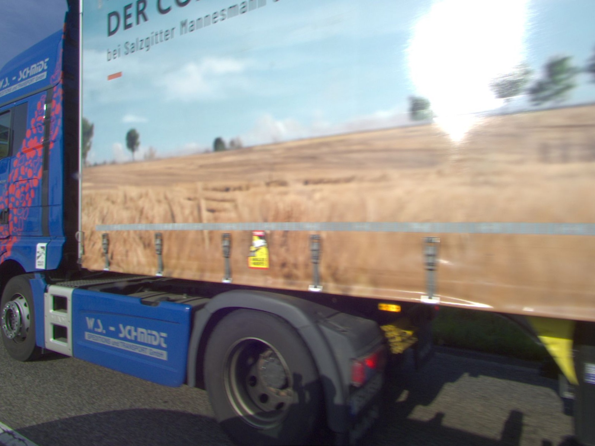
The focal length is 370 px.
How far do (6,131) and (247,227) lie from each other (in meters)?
3.94

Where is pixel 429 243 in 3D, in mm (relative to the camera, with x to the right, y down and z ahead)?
(809, 125, 2217)

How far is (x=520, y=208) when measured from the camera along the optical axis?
2.08 m

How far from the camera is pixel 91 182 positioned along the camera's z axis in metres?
3.35

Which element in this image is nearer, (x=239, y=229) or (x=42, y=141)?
(x=239, y=229)

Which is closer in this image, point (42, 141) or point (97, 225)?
point (97, 225)

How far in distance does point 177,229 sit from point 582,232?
2450mm

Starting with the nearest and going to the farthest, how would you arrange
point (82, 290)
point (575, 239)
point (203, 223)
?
point (575, 239)
point (203, 223)
point (82, 290)

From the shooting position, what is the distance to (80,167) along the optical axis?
3.45m

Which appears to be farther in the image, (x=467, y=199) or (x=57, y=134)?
(x=57, y=134)

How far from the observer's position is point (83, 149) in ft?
11.3

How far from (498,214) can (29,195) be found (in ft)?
15.3

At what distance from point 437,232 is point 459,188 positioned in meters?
0.28

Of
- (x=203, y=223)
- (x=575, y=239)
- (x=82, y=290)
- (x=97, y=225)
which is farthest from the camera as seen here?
(x=82, y=290)

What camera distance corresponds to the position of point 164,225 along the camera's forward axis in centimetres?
277

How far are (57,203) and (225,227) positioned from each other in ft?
7.90

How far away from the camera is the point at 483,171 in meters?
2.12

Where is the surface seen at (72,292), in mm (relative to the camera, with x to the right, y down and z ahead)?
(-2175, 653, 3566)

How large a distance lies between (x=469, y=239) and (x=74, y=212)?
13.1 ft

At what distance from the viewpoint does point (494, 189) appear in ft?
6.56

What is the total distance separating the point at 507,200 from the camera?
2060mm

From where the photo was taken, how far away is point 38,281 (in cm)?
397

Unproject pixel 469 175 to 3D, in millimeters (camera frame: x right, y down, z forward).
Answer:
(1021, -268, 2148)
